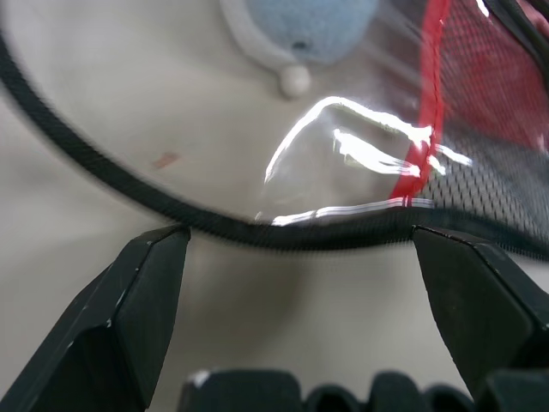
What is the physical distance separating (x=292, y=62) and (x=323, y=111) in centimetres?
2.3

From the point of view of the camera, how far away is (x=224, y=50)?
13.3 cm

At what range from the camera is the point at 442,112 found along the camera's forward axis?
145 mm

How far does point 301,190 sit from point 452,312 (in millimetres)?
64

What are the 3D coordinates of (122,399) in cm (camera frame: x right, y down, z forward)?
(-2.9, 3.7, 6.3)

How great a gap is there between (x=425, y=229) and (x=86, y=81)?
123 mm

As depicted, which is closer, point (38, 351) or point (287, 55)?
point (38, 351)

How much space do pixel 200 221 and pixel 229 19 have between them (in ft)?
0.279

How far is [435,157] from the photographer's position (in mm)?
139

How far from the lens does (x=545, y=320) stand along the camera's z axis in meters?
0.058

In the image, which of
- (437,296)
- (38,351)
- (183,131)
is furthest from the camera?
(183,131)

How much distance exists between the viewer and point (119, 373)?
61mm

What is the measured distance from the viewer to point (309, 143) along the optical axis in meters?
0.133

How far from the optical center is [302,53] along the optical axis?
0.135m

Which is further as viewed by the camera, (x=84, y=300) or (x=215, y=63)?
(x=215, y=63)

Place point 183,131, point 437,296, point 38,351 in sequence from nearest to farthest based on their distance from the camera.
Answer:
point 38,351
point 437,296
point 183,131

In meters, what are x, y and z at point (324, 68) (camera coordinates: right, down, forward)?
(0.020, -0.057, 0.138)

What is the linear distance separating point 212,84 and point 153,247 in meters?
0.081

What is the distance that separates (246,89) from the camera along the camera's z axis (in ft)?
0.442

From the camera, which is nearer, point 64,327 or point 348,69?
point 64,327

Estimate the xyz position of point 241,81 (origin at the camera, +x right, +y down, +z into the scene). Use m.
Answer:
(-0.014, -0.050, 0.135)

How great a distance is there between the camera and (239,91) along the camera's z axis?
13.4 cm
